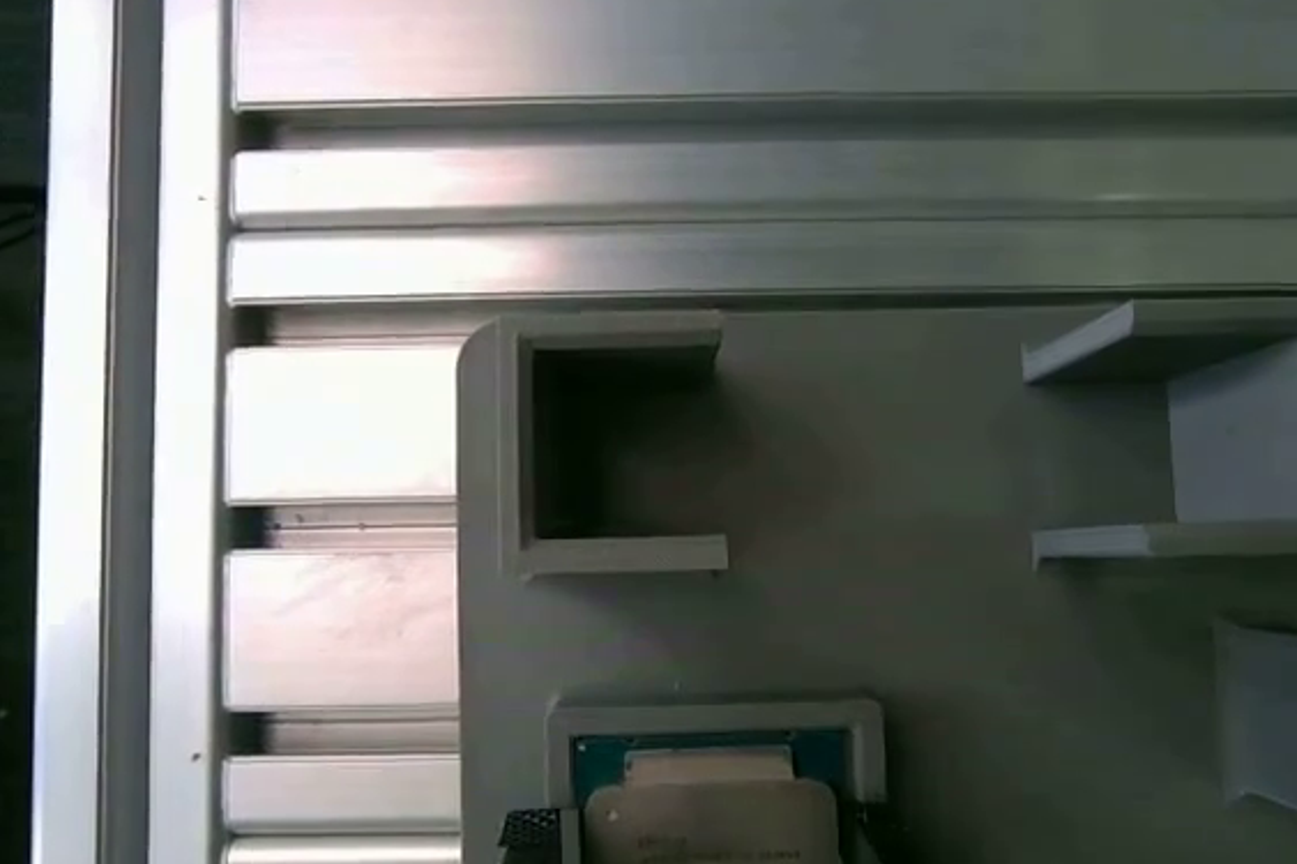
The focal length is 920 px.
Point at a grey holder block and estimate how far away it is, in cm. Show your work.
Location: (1256, 374)
Endpoints: (1191, 303), (1198, 554)
Span in the image = √((1198 − 1191)² + (554 − 303)²) = 251 px
Actual span ≈ 3.7 cm
Distance = focal length × actual span ÷ span in the image = 920 × 3.7 ÷ 251 = 13.6 cm
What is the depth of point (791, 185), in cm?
18.3
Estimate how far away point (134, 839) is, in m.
0.176
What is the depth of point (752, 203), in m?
0.183
